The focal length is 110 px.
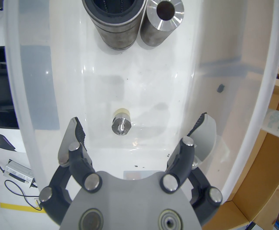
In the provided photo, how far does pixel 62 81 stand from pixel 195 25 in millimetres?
214

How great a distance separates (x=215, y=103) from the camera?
0.413 feet

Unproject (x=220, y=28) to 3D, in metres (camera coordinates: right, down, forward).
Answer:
(0.102, -0.100, 0.116)

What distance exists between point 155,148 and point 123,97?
0.371 ft

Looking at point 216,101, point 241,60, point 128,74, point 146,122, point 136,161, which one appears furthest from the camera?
point 136,161

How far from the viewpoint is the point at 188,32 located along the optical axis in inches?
5.78

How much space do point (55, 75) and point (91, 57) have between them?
59mm

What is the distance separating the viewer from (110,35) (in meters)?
0.100

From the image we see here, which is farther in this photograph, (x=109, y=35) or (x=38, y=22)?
(x=38, y=22)

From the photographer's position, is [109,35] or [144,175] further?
[144,175]

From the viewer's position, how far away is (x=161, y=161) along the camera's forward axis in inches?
8.24

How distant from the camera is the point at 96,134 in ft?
0.598

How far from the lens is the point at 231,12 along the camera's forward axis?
99 mm

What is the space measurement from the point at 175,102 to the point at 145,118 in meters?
0.060

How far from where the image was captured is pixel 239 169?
0.324 feet

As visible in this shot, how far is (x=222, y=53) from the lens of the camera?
0.116 meters

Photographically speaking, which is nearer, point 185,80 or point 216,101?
point 216,101

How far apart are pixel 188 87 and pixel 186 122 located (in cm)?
6.1

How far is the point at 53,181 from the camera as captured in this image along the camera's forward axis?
7.1 cm

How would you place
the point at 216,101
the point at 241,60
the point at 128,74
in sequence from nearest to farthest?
the point at 241,60, the point at 216,101, the point at 128,74

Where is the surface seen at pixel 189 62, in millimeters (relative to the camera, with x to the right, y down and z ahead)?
(83, -75, 160)

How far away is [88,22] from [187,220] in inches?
8.34

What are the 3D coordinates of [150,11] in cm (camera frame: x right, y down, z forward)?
(1.3, -9.4, 9.4)
